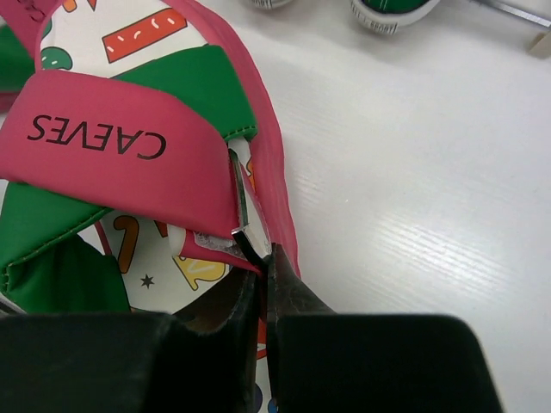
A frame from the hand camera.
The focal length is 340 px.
How much distance lies between the larger-showing flip-flop seen at x=129, y=138 and the spot at pixel x=136, y=357, point to point? -> 0.095 m
depth of the larger-showing flip-flop seen at x=129, y=138 -> 0.111 m
For the spot at pixel x=136, y=357 and the spot at pixel x=520, y=52, which is farther from the camera? -> the spot at pixel x=520, y=52
Could you check if the spot at pixel x=474, y=103 is closer to the camera than 0.6 m? -> yes
